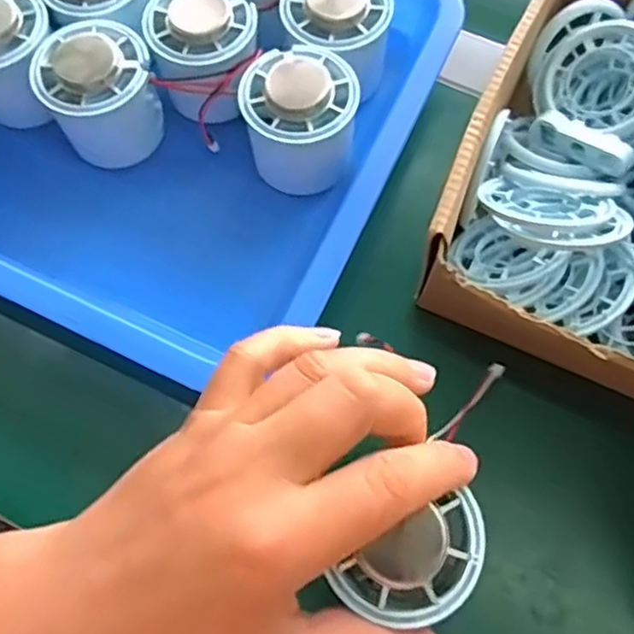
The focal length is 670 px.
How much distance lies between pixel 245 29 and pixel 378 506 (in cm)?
23.3

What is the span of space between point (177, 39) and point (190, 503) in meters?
0.222

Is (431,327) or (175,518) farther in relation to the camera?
(431,327)

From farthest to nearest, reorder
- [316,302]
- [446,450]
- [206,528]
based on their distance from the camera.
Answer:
[316,302], [446,450], [206,528]

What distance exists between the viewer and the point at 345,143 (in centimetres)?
33.8

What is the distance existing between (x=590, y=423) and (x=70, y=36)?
0.338m

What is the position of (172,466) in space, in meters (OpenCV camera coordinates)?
(-0.045, 0.046, 0.216)

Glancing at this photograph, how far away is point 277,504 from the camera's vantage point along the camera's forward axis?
198 millimetres

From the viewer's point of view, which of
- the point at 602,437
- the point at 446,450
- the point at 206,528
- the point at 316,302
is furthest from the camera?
the point at 602,437

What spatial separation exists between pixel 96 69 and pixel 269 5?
93 mm

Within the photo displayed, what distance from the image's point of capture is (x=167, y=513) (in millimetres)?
203

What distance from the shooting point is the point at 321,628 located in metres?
0.224

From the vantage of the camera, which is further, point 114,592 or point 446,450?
point 446,450

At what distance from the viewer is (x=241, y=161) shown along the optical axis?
1.148 ft

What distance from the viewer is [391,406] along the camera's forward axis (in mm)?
213

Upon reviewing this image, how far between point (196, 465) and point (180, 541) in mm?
22

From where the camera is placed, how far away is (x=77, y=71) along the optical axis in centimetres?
30.1

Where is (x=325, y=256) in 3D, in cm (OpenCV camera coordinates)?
(0.4, -2.7, 30.2)

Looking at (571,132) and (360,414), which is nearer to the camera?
(360,414)

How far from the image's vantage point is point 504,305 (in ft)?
0.848

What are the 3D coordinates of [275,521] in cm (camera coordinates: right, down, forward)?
(-1.2, 5.7, 19.5)

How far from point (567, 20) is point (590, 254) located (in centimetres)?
12.1

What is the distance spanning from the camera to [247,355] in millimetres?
237
